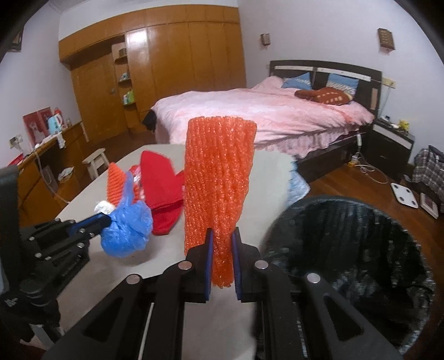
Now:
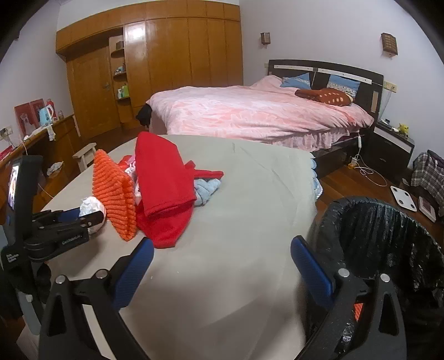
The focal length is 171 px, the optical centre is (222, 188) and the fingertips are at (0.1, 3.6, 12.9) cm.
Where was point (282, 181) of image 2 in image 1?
[258, 184]
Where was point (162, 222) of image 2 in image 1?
[160, 216]
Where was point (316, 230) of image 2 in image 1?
[273, 225]
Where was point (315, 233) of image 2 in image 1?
[271, 228]
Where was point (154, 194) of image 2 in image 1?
[153, 197]
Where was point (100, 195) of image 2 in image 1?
[113, 198]
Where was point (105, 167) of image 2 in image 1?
[117, 177]
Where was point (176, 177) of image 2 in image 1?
[169, 184]
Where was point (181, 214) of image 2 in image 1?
[174, 210]
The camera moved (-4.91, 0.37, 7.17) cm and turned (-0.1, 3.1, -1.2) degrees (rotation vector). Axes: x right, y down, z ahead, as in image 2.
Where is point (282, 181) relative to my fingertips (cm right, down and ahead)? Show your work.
Same point in image 1: (258, 184)
Lens distortion: too large to triangulate
Depth ≈ 28.8 cm
Right of the camera ≈ 10.7 cm
Down from the camera ≈ -1.2 cm
From the fingertips = (right, down, depth) - fingertips = (10.7, -1.2, 28.8) - (0.1, 3.6, 12.9) = (10.6, -4.8, 15.9) cm
Between the fingers? no
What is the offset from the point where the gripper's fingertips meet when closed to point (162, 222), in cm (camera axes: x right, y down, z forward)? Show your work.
Same point in image 1: (160, 216)
Lens distortion: too large to triangulate
Depth ≈ 19.2 cm
Right of the camera ≈ -7.0 cm
Down from the camera ≈ 4.0 cm
From the fingertips = (right, down, depth) - fingertips = (-7.0, 4.0, 19.2) - (0.1, 3.6, 12.9) = (-7.1, 0.4, 6.3) cm
Between the fingers? no
